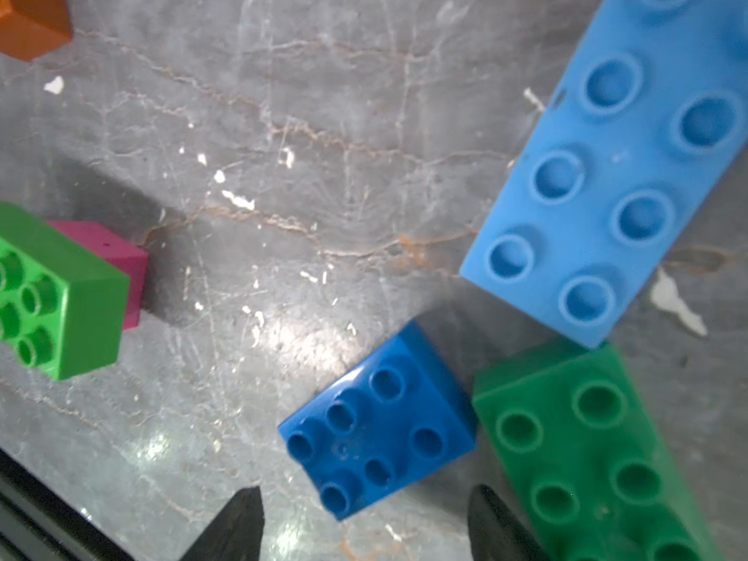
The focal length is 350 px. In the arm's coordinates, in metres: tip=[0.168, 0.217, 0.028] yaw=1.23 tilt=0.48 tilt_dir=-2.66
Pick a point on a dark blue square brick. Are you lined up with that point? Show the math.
Dark blue square brick: at (380, 420)
Spot straight below the gripper: (369, 499)
Offset right in the picture ≈ 0.003 m
Offset up in the picture ≈ 0.022 m
Picture right, in the arm's axes = (cos(yaw), sin(yaw)) = (cos(1.23), sin(1.23)) = (0.334, 0.942)
Picture up, in the arm's axes = (-sin(yaw), cos(yaw)) = (-0.942, 0.334)
Move = offset right * picture right + offset up * picture up = 0.003 * (0.334, 0.942) + 0.022 * (-0.942, 0.334) = (-0.020, 0.010) m
New position = tip + move = (0.168, 0.217) + (-0.020, 0.010) = (0.148, 0.227) m
Distance to move = sqrt((-0.020)^2 + 0.010^2) = 0.022 m
Lined up (within 0.02 m)? 0.022 >= 0.02, so no
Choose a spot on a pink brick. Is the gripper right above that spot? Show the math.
Pink brick: at (116, 256)
Spot straight below the gripper: (369, 499)
Offset right in the picture ≈ -0.099 m
Offset up in the picture ≈ 0.060 m
Picture right, in the arm's axes = (cos(yaw), sin(yaw)) = (cos(1.23), sin(1.23)) = (0.334, 0.942)
Picture up, in the arm's axes = (-sin(yaw), cos(yaw)) = (-0.942, 0.334)
Move = offset right * picture right + offset up * picture up = -0.099 * (0.334, 0.942) + 0.060 * (-0.942, 0.334) = (-0.090, -0.073) m
New position = tip + move = (0.168, 0.217) + (-0.090, -0.073) = (0.078, 0.144) m
Distance to move = sqrt((-0.090)^2 + (-0.073)^2) = 0.116 m
Lined up (within 0.02 m)? 0.116 >= 0.02, so no
